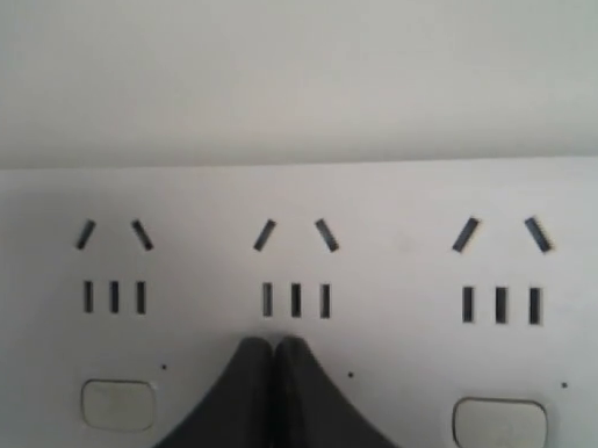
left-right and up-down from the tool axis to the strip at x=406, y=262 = right 0.027 m, then up 0.031 m
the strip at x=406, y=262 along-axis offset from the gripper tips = 0.005 m
